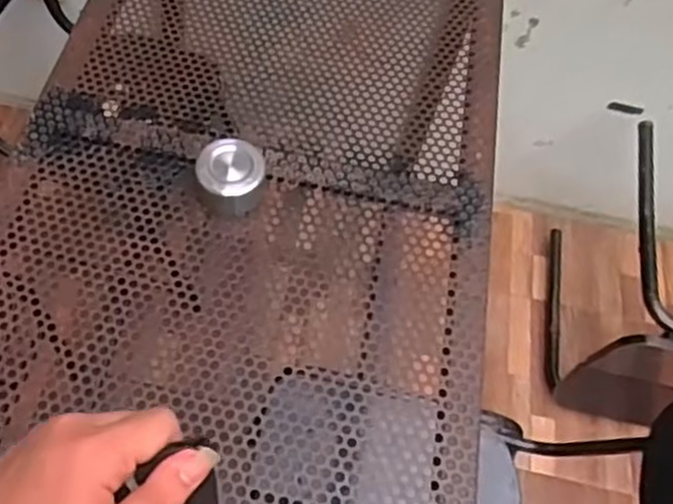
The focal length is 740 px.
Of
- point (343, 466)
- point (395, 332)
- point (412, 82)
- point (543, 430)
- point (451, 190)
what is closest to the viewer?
point (343, 466)

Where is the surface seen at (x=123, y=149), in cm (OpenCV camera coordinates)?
(-26.3, -12.7, 88.6)

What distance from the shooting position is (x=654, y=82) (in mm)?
1517

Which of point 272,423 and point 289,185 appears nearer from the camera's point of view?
point 272,423

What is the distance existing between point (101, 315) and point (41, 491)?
474 mm

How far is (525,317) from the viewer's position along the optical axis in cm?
168.2

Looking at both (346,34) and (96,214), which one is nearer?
(96,214)

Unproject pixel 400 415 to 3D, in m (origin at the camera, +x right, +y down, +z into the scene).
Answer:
(0.064, 0.168, 0.778)

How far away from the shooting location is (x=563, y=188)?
5.690 ft

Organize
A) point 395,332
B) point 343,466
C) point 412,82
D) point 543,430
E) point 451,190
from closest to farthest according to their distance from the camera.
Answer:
1. point 343,466
2. point 395,332
3. point 451,190
4. point 412,82
5. point 543,430

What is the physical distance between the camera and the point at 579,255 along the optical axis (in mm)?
1736

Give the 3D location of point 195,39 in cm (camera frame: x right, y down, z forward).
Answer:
(-19.8, -29.9, 101.6)

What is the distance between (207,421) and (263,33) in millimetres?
574

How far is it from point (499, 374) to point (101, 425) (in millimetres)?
1360

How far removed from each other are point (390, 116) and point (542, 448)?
0.525 m

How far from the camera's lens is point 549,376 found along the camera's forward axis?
1589 millimetres

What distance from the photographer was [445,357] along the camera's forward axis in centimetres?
81.7

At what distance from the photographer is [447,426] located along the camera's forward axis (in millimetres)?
774

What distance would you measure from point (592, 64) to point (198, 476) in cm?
134.2

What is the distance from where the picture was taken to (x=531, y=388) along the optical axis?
62.64 inches

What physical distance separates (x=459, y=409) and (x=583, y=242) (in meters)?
1.066

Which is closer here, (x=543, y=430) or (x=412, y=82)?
(x=412, y=82)

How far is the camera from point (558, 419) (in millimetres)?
1545
